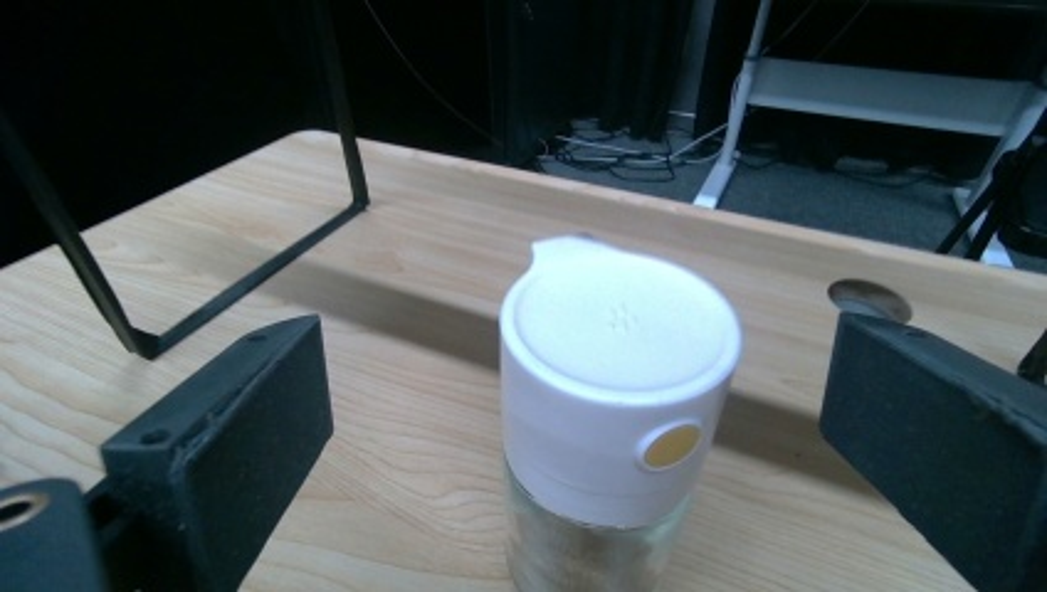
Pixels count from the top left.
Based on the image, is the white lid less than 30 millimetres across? no
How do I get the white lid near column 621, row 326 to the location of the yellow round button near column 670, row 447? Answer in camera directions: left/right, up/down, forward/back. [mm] right 9 millimetres; down 25 millimetres; back 8 millimetres
